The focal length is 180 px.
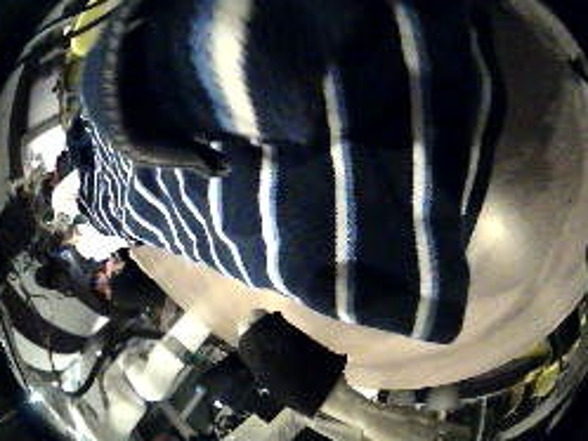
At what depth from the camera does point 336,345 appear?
14.3 cm

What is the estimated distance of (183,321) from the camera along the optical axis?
0.408m

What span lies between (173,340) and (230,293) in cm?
39.3

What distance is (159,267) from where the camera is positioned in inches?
10.84

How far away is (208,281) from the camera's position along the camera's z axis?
18.5cm

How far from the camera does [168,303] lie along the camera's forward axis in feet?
3.888

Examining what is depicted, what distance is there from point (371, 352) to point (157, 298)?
1661mm

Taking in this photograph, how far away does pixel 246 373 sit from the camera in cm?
41.7

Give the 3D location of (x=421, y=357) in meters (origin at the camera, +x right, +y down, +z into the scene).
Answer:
(0.109, 0.121, 0.107)

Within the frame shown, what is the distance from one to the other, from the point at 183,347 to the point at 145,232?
1.345 ft

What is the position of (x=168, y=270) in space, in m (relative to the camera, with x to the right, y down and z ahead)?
(-0.201, 0.080, 0.246)

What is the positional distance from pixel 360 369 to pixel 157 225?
0.258 meters

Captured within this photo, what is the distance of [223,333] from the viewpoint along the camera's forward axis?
11.76 inches

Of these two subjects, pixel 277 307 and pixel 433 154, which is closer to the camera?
pixel 433 154

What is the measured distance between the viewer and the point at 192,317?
0.426m

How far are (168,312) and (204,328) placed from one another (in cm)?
112.8

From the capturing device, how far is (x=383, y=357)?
0.126 meters

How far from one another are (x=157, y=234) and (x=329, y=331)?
183 millimetres

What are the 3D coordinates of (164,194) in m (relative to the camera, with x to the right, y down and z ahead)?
(-0.100, -0.020, 0.119)
